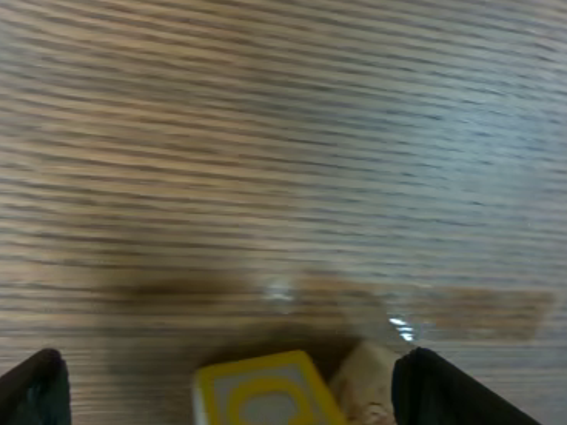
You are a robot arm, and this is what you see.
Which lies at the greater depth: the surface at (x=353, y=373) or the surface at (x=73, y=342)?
The surface at (x=353, y=373).
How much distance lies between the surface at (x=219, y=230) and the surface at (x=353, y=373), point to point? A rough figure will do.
Approximately 5 centimetres.
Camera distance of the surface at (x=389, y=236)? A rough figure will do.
Approximately 13 centimetres.
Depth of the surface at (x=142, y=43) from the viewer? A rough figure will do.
Approximately 9 centimetres.
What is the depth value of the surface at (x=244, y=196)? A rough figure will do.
Approximately 11 centimetres.
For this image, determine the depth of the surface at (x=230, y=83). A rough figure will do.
Approximately 10 centimetres.
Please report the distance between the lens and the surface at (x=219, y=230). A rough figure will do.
Approximately 11 centimetres.
